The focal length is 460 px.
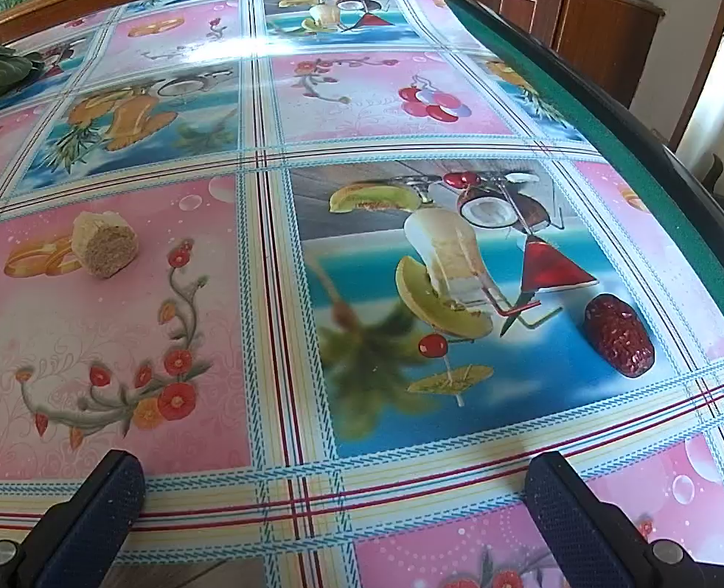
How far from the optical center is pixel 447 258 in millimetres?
163

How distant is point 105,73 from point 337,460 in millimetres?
337

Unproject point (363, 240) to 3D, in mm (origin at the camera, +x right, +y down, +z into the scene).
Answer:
(1, -20, 167)

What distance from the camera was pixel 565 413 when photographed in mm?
125

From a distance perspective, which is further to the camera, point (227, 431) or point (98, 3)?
point (98, 3)

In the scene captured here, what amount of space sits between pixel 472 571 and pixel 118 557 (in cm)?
9.1

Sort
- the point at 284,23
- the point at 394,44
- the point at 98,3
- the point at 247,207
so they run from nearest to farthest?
the point at 247,207, the point at 394,44, the point at 284,23, the point at 98,3

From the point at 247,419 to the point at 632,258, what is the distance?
0.547ft

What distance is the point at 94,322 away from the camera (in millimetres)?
137

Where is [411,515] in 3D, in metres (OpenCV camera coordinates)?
(0.013, 0.056, 0.105)

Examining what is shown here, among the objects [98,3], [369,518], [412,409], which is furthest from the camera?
[98,3]

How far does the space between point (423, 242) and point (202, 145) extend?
0.397 feet

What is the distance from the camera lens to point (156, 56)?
0.30 metres

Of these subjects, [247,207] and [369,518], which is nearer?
[369,518]

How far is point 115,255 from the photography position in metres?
0.16

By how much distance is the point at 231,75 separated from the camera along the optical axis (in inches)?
10.43

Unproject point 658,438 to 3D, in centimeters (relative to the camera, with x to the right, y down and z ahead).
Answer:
(9.7, 4.5, 11.9)

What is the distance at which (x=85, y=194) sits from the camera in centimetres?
18.1

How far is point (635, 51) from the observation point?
111.8 cm

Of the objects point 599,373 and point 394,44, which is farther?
point 394,44

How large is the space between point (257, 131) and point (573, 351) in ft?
0.57

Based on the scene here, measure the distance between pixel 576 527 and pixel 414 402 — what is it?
5.9 centimetres

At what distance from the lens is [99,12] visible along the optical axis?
36.8cm
